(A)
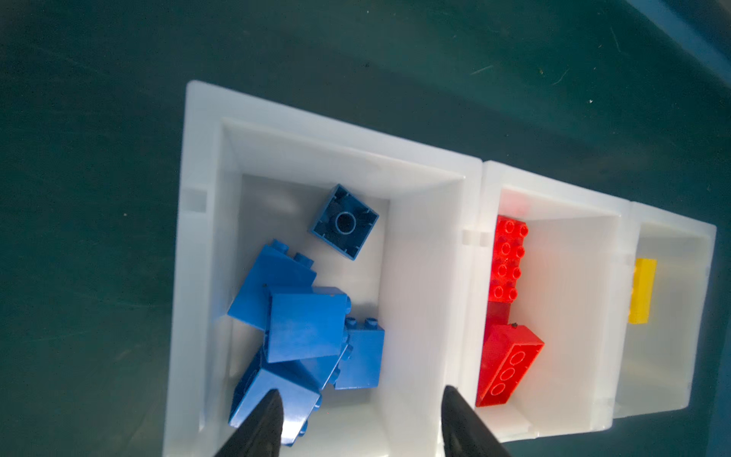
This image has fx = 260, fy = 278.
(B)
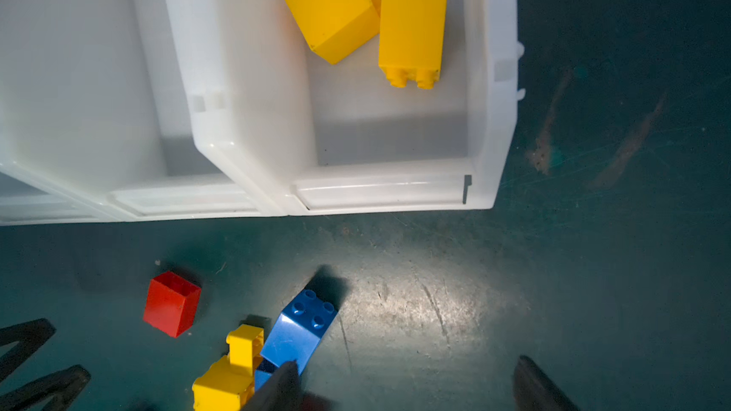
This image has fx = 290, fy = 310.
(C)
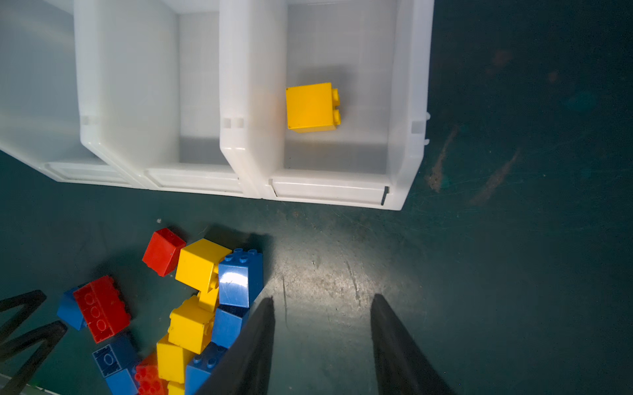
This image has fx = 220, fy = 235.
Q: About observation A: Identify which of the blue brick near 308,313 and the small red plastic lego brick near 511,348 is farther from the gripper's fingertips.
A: The small red plastic lego brick.
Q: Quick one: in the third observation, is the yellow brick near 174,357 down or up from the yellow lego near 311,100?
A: Down.
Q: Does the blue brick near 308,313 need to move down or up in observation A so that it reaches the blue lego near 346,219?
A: Up.
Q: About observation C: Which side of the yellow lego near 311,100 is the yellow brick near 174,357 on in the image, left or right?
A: Left.
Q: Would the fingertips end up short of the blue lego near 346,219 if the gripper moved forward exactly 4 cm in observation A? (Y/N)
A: Y.
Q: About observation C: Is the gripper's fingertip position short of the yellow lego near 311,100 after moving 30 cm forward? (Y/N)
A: N.
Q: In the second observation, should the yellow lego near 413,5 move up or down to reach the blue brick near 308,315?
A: Down.
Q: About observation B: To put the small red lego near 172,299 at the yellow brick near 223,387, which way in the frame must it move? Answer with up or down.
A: Down.
